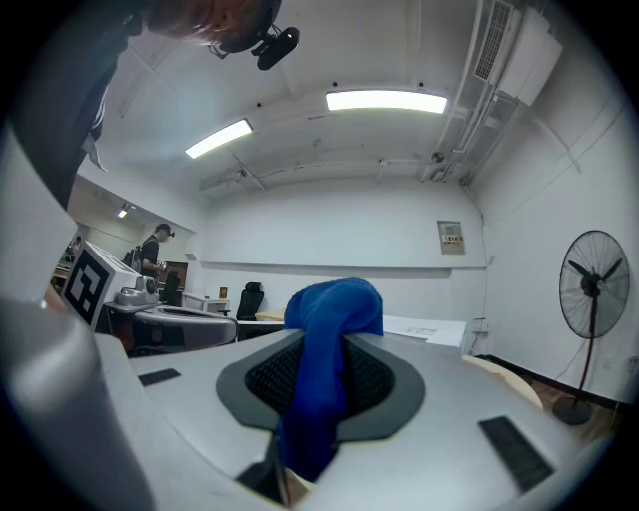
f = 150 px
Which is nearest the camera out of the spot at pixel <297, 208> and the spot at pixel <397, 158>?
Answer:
spot at pixel <397, 158>
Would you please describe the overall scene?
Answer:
This is a wide, fisheye view of a white-walled room with lights on the ceiling, where a gripper in the foreground is holding a blue piece of fabric. A black fan stands on the right, and a person in dark clothing and a cap is standing in the background on the left. Part of another person's head is visible at the top.
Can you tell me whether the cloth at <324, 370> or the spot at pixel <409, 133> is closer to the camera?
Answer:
cloth at <324, 370>
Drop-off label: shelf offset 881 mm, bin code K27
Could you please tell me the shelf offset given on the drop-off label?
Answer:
The shelf offset is 881 mm.
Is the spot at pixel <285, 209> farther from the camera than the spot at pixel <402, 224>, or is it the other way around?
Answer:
spot at pixel <285, 209>
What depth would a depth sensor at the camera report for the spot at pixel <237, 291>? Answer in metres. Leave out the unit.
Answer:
2.73
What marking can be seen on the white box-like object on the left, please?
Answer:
It has a black and white square pattern that looks like a fiducial marker.
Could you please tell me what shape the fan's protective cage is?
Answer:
Round
